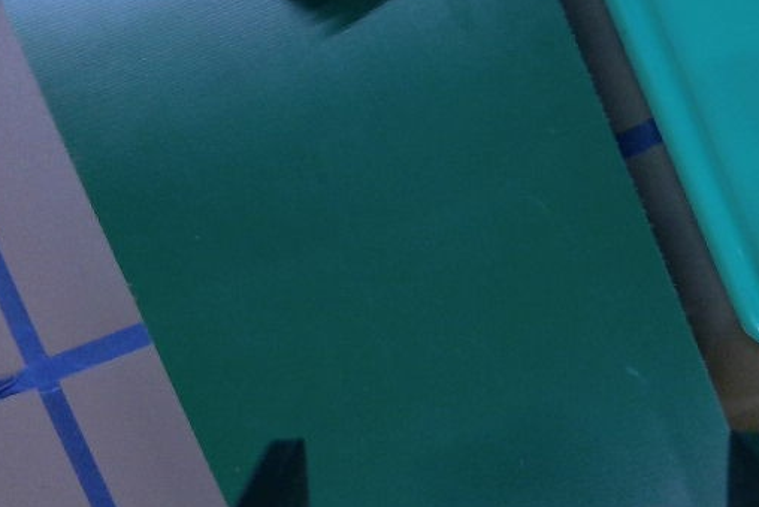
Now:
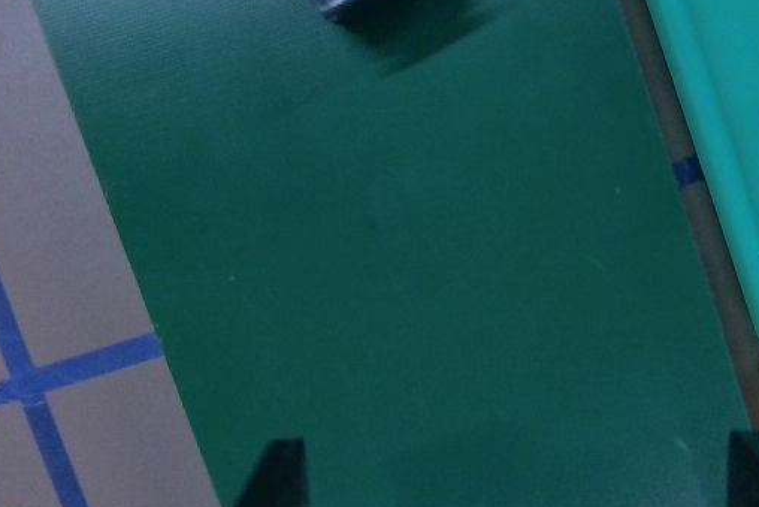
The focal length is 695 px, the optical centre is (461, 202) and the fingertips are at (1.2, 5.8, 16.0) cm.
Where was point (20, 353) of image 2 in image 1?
[33, 343]
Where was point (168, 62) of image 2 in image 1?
[123, 41]
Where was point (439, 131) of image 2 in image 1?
[380, 88]
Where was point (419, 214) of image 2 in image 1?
[369, 172]
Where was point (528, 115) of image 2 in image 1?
[462, 68]
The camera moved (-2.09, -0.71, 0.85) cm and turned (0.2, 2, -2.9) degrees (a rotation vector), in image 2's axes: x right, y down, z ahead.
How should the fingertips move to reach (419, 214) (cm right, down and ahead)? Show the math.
Same point in image 1: (369, 172)
Lens distortion: small
Without the rotation = (369, 172) rotated by (-0.2, -2, 2.9) degrees = (346, 169)
Parallax in x = 346 - 419 = -73 px
Pixels from centre = 346 - 461 = -115 px
Depth = (focal length * move right - pixels from centre * move ahead) / parallax = (695 * (-2.09) - (-115) * 0.85) / (-73) = (-1452.55 - (-97.75)) / (-73) = -1354.8 / (-73) = 18.6 cm
Right of the camera = (x - centre x) * depth / focal length = (419 - 461) * 18.6 / 695 = -1.1 cm
Down from the camera = (y - centre y) * depth / focal length = (214 - 202) * 18.6 / 695 = 0.3 cm
From the fingertips = (right, down, depth) - fingertips = (-1.1, 0.3, 18.6) - (1.2, 5.8, 16.0) = (-2.3, -5.5, 2.6) cm
Between the fingers? no
